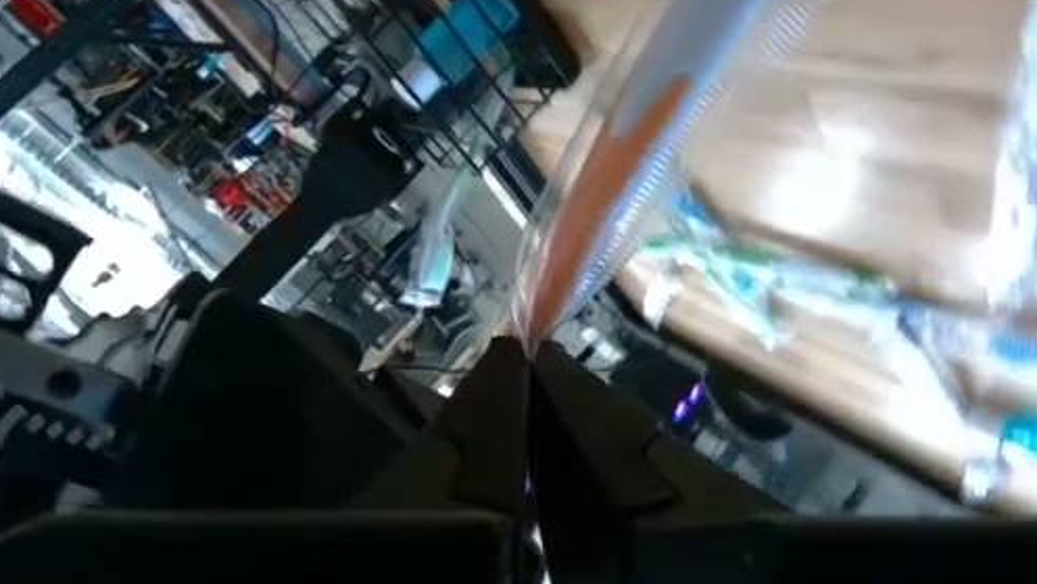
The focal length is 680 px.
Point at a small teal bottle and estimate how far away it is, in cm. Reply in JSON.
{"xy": [460, 38], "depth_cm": 41.6}
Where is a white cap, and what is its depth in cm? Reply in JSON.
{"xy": [418, 80], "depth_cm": 42.5}
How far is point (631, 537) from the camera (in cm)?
5.8
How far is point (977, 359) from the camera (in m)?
0.374
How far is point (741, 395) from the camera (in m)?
0.684
